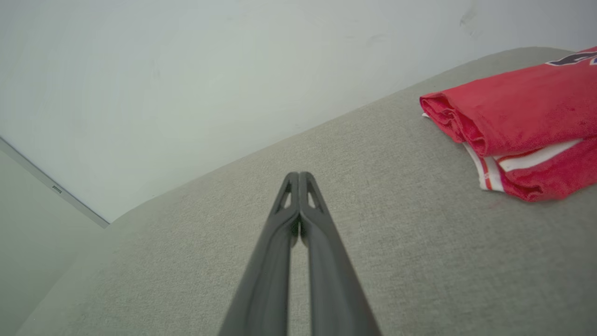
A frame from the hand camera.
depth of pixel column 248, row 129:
68.2 cm.
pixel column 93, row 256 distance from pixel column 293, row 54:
66.0 cm.
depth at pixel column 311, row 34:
53.5 cm.
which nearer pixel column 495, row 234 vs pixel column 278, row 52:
Pixel column 495, row 234.
